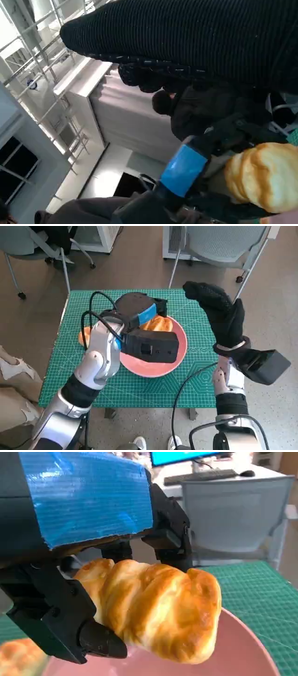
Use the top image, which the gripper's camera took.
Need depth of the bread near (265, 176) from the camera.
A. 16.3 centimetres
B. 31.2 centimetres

A

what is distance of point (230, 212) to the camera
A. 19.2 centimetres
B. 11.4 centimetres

A

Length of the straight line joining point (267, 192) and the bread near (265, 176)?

1.3 centimetres

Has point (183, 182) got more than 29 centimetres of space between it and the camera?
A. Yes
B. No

B

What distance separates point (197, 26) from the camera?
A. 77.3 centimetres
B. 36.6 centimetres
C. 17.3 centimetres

C

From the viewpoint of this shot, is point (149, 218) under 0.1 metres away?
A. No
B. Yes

A

